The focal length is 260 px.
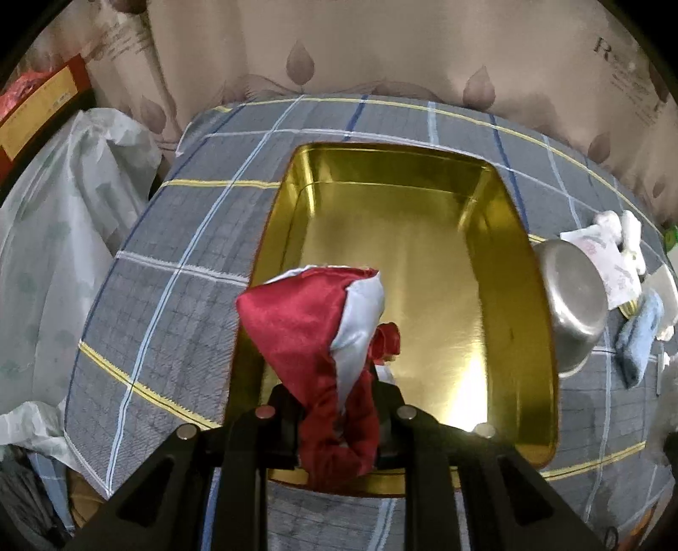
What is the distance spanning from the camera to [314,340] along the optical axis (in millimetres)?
81

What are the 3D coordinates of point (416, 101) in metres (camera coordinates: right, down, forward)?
(0.128, -0.298, 0.312)

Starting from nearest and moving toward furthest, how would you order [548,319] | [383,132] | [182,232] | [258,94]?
[548,319], [182,232], [383,132], [258,94]

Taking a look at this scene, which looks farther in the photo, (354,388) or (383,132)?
(383,132)

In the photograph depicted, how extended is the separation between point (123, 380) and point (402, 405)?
218mm

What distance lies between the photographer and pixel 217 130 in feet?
1.032

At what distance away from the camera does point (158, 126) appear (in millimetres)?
323

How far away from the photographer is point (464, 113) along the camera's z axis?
297 mm

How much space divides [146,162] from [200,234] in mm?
588

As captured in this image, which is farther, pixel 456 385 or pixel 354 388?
pixel 456 385

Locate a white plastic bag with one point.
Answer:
(55, 237)

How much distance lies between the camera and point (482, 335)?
0.164m

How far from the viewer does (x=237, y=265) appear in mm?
200

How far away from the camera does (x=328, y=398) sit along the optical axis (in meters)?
0.080

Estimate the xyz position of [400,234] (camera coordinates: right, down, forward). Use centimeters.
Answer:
(5.4, -4.8, 20.6)

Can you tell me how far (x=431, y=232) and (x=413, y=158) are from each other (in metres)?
0.068

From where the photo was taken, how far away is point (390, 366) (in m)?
0.160

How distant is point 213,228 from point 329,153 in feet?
0.414
